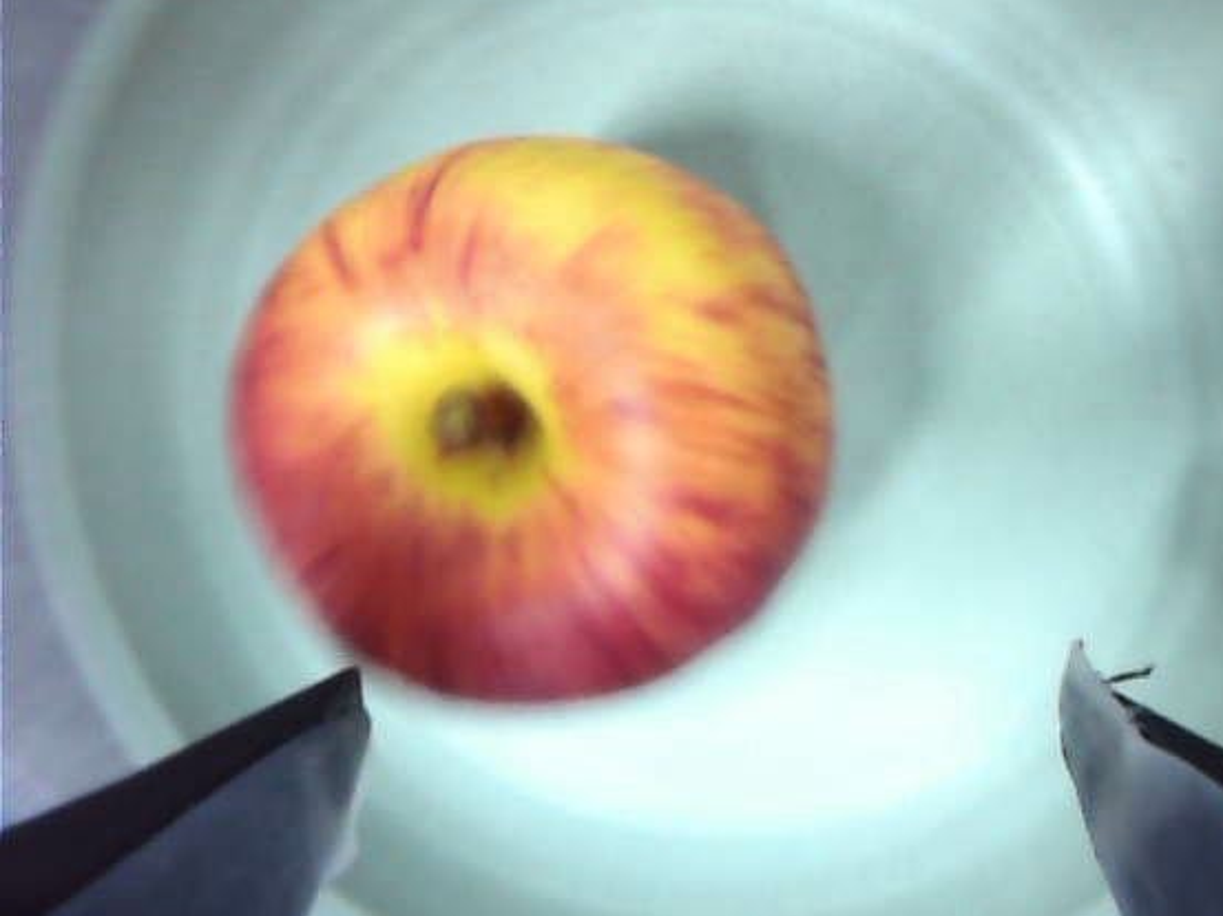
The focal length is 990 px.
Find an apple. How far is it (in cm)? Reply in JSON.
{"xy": [534, 386], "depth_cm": 9.9}
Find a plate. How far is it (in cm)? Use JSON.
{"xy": [1069, 204], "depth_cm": 14.9}
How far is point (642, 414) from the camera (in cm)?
9.7
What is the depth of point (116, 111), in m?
0.138
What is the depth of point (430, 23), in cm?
15.3
